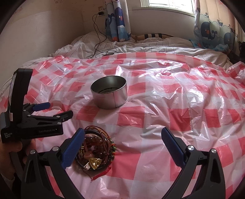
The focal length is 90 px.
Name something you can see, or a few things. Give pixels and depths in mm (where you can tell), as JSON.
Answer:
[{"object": "red-and-white checked plastic sheet", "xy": [168, 95], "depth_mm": 225}, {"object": "tin", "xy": [109, 94], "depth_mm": 214}, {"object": "black cable", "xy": [101, 41]}]

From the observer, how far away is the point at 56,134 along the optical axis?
113 mm

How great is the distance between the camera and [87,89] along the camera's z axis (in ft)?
1.008

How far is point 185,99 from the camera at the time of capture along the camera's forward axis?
202mm

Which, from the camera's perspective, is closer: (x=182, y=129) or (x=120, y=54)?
(x=182, y=129)

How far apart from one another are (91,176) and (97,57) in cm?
70.9

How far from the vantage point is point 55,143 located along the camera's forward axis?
0.162 metres

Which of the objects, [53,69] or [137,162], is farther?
[53,69]

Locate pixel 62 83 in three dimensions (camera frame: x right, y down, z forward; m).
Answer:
(-0.282, -0.089, 0.367)

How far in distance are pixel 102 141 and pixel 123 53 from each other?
1.692 ft

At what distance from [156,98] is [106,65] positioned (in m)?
0.326

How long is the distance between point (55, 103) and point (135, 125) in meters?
0.302

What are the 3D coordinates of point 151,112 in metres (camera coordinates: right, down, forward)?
(0.063, 0.022, 0.200)

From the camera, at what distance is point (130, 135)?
0.581 feet

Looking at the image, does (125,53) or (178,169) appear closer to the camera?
(178,169)

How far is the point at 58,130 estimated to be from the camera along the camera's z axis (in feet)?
0.373

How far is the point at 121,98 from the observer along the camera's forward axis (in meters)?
0.239

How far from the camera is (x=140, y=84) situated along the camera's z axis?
0.295 metres
